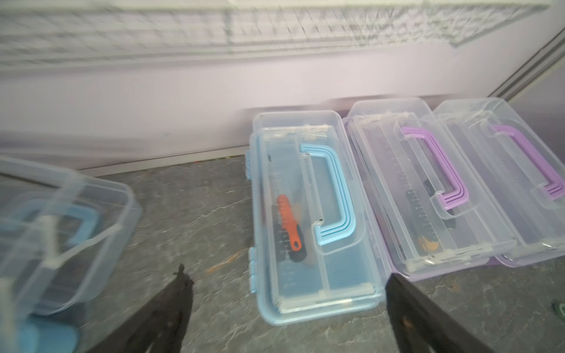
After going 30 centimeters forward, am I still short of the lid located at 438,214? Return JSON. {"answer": false}
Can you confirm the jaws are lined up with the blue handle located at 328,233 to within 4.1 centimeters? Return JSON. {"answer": false}
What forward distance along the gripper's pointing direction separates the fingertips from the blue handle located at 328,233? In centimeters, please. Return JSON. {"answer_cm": 11.3}
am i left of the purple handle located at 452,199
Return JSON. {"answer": true}
